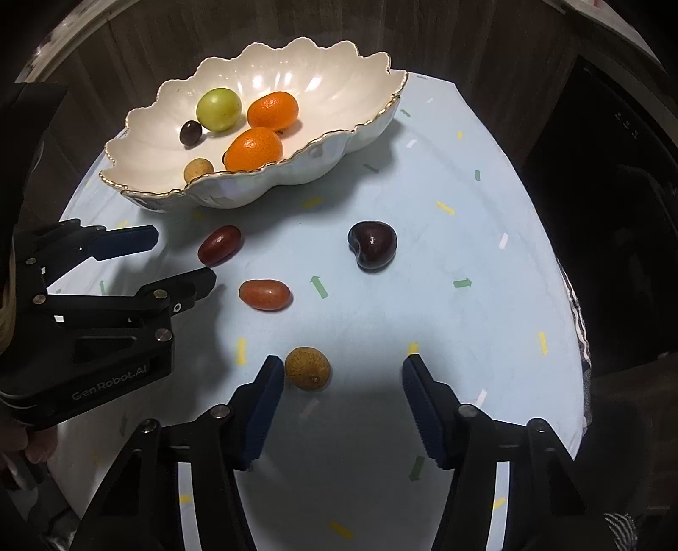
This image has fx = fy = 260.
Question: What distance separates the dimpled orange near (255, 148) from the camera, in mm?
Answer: 153

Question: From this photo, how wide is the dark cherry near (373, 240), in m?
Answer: 0.028

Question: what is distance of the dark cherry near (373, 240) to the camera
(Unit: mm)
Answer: 147

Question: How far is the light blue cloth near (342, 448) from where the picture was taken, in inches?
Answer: 4.8

